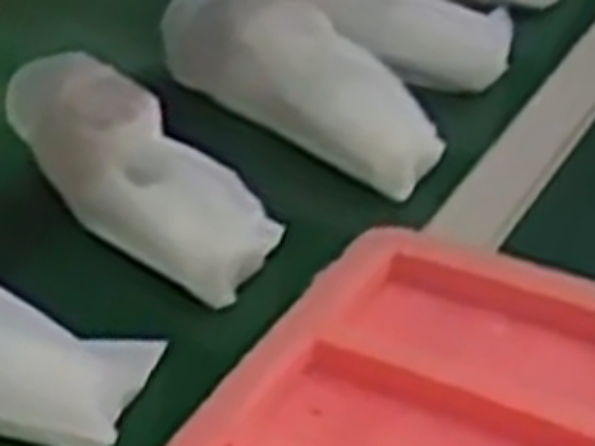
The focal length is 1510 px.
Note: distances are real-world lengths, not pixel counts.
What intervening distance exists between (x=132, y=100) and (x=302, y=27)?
130 millimetres

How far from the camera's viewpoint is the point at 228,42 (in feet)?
3.00

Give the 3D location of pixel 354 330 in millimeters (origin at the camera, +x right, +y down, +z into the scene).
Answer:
(27, 50, 709)

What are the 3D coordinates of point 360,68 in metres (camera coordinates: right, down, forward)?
(0.037, -0.091, 0.899)

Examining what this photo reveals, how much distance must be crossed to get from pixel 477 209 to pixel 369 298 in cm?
17.5

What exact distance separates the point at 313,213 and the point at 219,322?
162 millimetres

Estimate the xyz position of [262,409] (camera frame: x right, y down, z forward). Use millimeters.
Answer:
(-15, 81, 657)

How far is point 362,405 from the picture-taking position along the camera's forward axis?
673 millimetres

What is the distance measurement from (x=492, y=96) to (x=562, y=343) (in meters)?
0.27

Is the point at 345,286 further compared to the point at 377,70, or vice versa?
the point at 377,70

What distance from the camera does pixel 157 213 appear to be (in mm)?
790

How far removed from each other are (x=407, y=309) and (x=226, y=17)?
10.55 inches

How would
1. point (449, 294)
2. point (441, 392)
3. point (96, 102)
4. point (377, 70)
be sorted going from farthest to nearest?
point (377, 70), point (96, 102), point (449, 294), point (441, 392)

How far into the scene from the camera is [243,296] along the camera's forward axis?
2.501 feet

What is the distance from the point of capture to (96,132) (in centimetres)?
80.9

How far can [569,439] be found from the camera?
2.135ft

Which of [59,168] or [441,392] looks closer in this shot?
[441,392]

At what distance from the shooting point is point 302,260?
788 millimetres

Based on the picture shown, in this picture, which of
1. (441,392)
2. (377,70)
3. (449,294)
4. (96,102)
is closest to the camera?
(441,392)

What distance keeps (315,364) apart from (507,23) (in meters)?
0.37

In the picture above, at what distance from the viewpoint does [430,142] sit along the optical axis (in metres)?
0.86

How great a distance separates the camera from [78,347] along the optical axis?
27.84 inches

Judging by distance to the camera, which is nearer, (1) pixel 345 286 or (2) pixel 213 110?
(1) pixel 345 286
